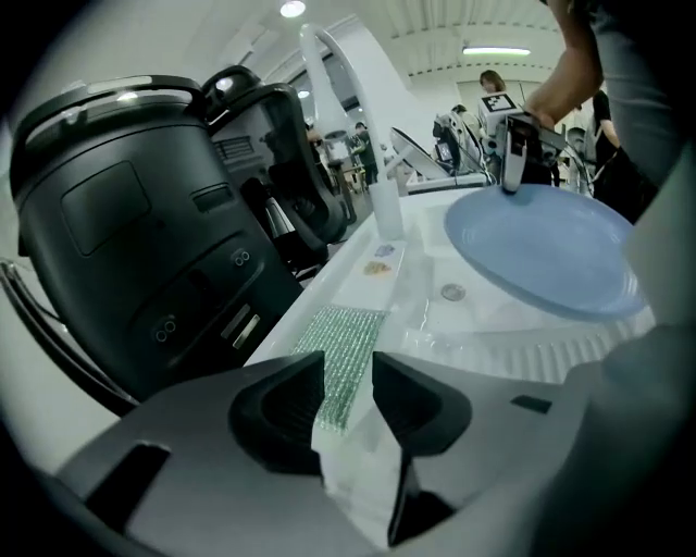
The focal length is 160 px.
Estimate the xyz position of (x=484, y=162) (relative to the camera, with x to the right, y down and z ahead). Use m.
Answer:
(0.687, -0.557, 0.590)

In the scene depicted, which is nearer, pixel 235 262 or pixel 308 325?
pixel 308 325

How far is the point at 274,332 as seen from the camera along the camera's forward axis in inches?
6.93

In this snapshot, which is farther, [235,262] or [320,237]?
[320,237]

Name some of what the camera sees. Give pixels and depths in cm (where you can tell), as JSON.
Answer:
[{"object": "black appliance", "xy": [131, 218]}, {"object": "scrubber", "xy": [345, 345], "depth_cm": 15.6}]

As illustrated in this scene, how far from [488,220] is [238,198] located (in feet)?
1.79

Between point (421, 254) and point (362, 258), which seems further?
point (421, 254)

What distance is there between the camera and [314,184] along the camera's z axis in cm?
61.3

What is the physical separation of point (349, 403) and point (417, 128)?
15.878ft

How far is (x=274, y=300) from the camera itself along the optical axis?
44.8 centimetres

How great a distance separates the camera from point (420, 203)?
1.484ft

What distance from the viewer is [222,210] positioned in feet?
1.06

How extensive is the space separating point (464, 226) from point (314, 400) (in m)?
0.24

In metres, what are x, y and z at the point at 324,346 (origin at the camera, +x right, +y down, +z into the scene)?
(-0.024, 0.075, 0.158)

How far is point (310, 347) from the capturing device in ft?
0.52

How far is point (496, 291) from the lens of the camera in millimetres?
323

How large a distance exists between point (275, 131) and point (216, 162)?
255 millimetres

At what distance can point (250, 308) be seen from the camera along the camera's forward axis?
373mm
